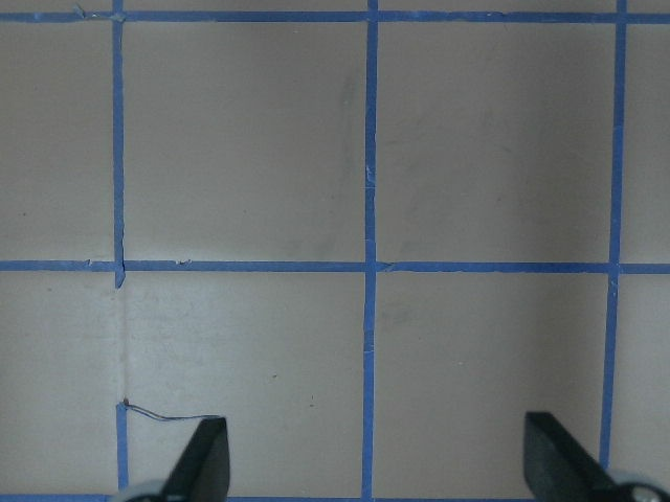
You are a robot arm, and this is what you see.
- the surface at [258, 33] distance from lens: 46.1 centimeters
- the surface at [180, 184] observed depth: 47.1 centimeters
- measured depth of the surface at [109, 462]: 49.0 centimeters
- 3D dist the surface at [40, 279] to the surface at [585, 76]: 56.3 centimeters
- d(the surface at [443, 418], the surface at [180, 184]): 34.7 centimeters
- the surface at [439, 286] camera distance: 47.7 centimeters
